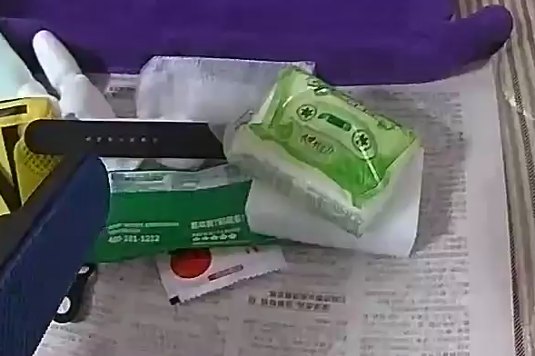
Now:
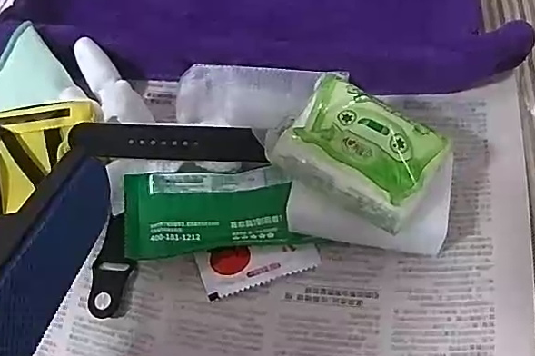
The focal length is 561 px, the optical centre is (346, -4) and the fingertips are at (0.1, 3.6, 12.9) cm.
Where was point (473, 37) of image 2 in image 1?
[448, 24]
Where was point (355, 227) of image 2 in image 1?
[319, 228]
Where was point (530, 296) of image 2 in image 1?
[507, 300]
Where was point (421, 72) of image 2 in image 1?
[392, 61]
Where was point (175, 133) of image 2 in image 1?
[135, 129]
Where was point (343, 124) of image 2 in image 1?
[303, 119]
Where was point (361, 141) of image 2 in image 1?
[322, 137]
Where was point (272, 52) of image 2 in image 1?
[237, 43]
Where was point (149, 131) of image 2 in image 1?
[108, 127]
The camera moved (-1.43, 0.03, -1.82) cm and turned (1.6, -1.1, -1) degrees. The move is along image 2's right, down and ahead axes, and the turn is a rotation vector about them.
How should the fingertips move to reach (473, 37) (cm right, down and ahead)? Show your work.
Same point in image 1: (448, 24)
Lens distortion: too large to triangulate
Depth by eye ≈ 32.5 cm
Right of the camera = (x - centre x) · depth / focal length = (473 - 346) · 32.5 / 561 = 7.4 cm
Down from the camera = (y - centre y) · depth / focal length = (37 - (-4)) · 32.5 / 561 = 2.4 cm
Offset = (right, down, depth) - fingertips = (7.4, 2.4, 32.5) - (0.1, 3.6, 12.9) = (7.3, -1.2, 19.6) cm
Between the fingers? no
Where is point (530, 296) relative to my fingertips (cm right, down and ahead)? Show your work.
Same point in image 1: (507, 300)
Lens distortion: too large to triangulate
Depth by eye ≈ 24.6 cm
Right of the camera ≈ 9.4 cm
Down from the camera ≈ 15.3 cm
Offset = (right, down, depth) - fingertips = (9.4, 15.3, 24.6) - (0.1, 3.6, 12.9) = (9.3, 11.7, 11.7) cm
Between the fingers? no
